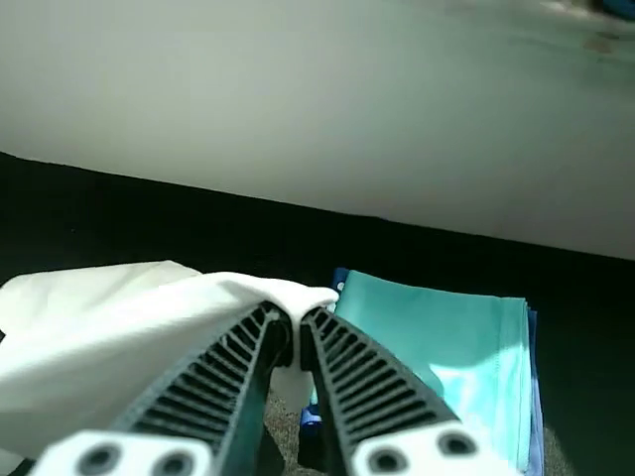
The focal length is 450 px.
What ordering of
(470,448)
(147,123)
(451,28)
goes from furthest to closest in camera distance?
1. (147,123)
2. (451,28)
3. (470,448)

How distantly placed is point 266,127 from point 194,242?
0.438 ft

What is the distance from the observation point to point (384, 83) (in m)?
0.371

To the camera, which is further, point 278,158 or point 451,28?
point 278,158

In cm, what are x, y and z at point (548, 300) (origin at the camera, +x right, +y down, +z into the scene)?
(23.0, 6.6, 47.2)

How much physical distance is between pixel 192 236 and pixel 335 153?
165mm

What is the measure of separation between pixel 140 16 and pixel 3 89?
17.1 cm

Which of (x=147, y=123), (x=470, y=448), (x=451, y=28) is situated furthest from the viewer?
(x=147, y=123)

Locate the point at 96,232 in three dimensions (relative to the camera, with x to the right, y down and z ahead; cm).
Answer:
(-22.3, -0.5, 43.3)

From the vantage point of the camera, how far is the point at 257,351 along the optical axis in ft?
0.352

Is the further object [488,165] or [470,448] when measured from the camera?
[488,165]

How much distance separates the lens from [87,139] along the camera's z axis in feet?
1.471

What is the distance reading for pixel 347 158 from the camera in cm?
44.0

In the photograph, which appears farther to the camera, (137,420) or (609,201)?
(609,201)

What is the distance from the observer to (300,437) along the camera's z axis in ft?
1.131

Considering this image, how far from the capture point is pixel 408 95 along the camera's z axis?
0.378 metres

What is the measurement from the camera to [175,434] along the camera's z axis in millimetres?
80

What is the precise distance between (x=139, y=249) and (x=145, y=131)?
0.115 metres

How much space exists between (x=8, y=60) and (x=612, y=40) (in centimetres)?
48.8

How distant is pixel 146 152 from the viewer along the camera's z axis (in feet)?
1.494

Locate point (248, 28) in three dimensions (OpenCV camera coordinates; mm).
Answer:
(-62, -162, 346)

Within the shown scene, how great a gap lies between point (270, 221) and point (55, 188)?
0.721 feet

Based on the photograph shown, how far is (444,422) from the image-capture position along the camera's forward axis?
0.081 m
